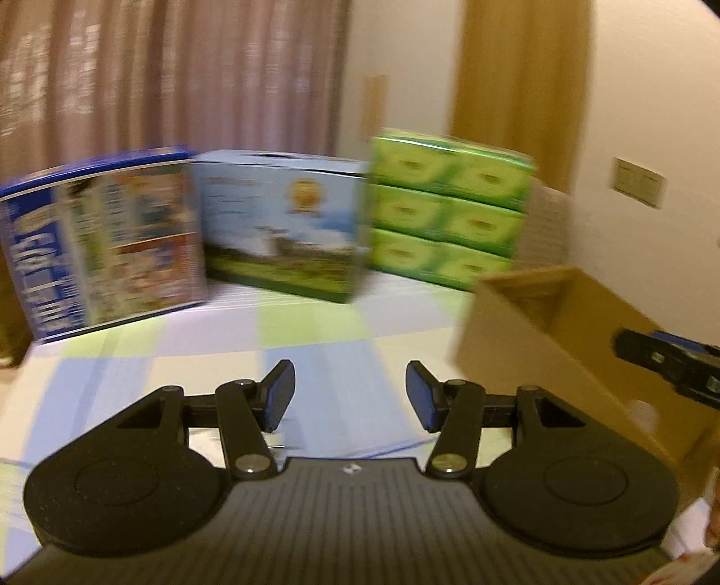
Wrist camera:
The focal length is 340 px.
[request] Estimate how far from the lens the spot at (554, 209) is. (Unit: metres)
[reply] 0.762 metres
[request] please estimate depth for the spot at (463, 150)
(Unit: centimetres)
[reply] 48.0 centimetres
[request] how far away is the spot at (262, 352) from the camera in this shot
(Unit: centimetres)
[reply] 40.5 centimetres
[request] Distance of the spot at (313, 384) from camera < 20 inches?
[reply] Yes
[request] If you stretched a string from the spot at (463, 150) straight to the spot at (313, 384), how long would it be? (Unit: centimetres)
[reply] 40.8 centimetres
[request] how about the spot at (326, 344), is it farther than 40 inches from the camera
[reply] No
